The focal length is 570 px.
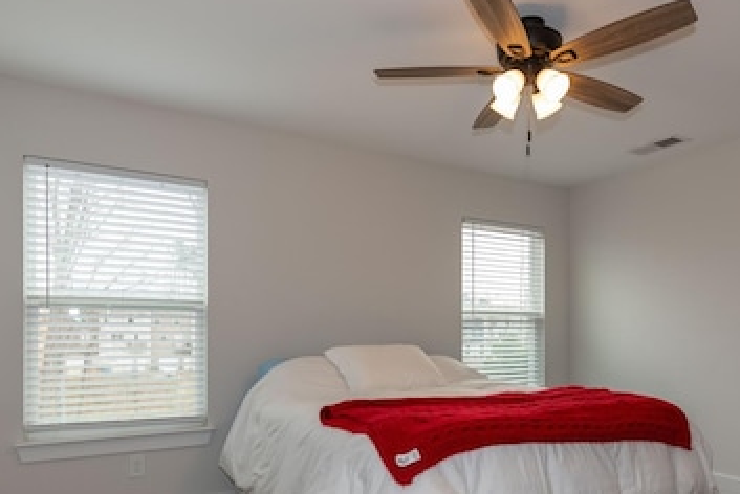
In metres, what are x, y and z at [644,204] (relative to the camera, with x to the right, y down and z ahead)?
(2.20, -0.33, 4.45)

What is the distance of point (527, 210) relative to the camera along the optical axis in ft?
16.1

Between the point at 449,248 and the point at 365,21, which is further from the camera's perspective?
the point at 449,248

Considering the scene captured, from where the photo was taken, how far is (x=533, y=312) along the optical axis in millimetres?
4881

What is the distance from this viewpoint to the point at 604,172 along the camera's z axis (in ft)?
15.3

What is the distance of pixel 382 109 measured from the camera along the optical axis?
3488 mm

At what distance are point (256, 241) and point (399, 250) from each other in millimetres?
1067

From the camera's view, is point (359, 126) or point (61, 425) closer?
point (61, 425)

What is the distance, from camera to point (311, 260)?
12.8 ft

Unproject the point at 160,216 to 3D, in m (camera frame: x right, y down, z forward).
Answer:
(-1.21, -0.15, 3.53)

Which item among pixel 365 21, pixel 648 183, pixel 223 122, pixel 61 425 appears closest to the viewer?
pixel 365 21

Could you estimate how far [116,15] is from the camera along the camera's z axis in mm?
2646

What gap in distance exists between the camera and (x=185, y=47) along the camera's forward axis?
2881mm

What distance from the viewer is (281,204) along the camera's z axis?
152 inches

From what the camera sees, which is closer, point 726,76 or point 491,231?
point 726,76

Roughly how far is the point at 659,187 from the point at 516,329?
1598mm

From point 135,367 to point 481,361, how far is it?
2.59 m

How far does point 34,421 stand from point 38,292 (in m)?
0.69

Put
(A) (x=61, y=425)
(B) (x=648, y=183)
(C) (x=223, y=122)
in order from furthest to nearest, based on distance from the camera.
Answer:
(B) (x=648, y=183)
(C) (x=223, y=122)
(A) (x=61, y=425)

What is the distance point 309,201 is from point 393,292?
88 centimetres

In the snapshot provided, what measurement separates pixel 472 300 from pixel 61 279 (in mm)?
2838

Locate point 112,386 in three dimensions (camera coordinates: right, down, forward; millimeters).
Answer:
(-1433, 804, 3283)

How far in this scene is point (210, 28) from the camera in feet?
8.90
